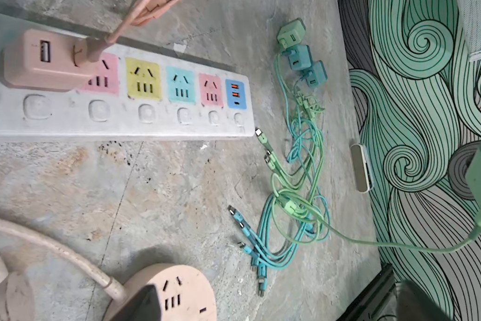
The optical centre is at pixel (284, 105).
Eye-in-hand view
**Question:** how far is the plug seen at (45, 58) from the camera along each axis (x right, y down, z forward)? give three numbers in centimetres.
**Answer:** (-13.9, -3.2, 18.6)

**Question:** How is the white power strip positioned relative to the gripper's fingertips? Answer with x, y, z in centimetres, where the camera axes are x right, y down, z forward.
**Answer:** (-11.8, -6.9, 20.3)

